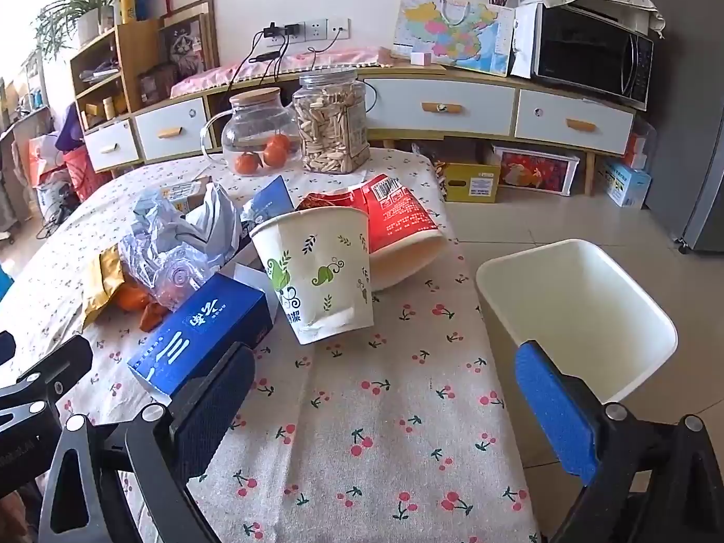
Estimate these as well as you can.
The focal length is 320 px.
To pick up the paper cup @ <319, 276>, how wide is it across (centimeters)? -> Close to 6.8cm.
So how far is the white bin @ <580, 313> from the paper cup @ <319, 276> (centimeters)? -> approx 44.0cm
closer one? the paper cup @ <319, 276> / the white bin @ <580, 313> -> That would be the paper cup.
